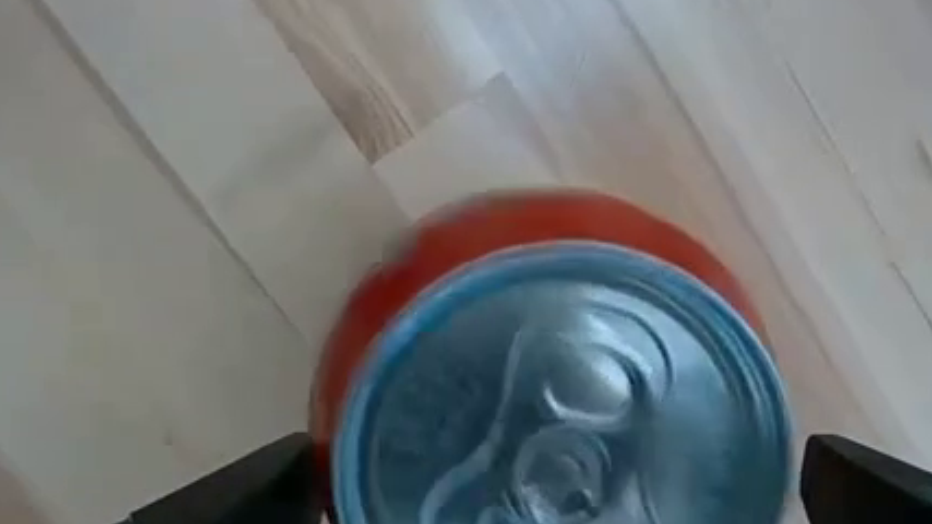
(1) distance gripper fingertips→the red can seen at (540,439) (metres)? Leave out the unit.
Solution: 0.014
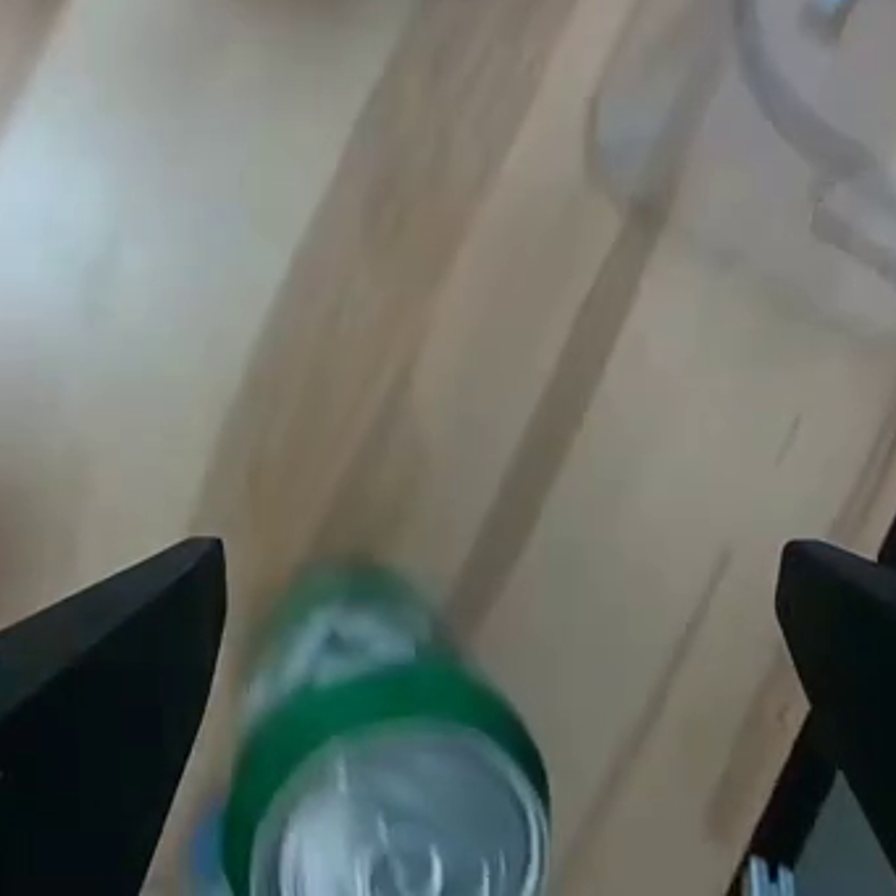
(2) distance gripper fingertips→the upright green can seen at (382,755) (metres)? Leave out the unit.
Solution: 0.060
